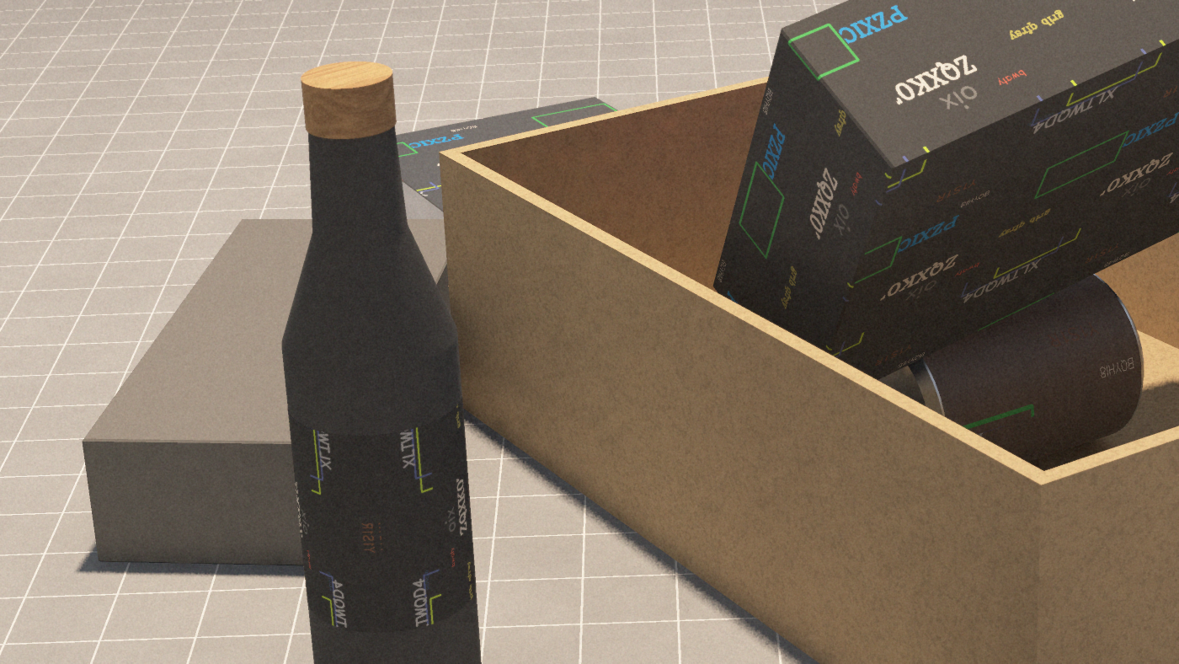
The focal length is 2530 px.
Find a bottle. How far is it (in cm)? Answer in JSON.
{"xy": [375, 401], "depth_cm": 84.1}
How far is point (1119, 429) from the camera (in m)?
1.056
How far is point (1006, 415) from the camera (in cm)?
100.5
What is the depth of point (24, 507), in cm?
106.8
